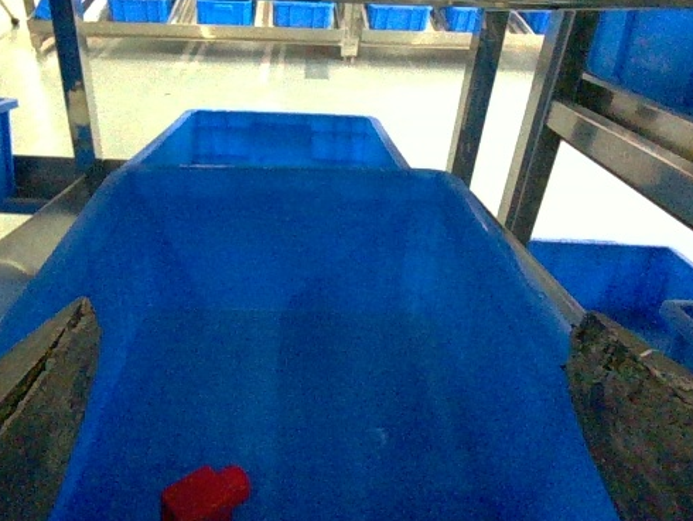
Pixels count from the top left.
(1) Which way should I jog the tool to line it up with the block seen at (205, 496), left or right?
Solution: left
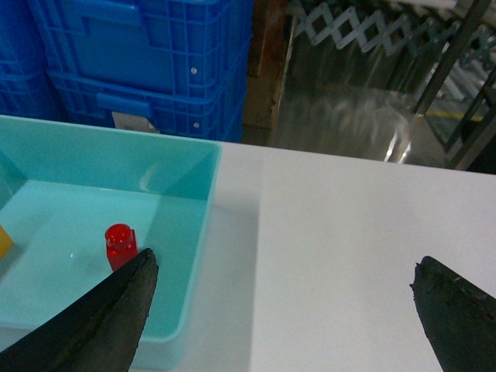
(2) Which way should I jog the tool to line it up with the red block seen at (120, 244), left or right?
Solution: left
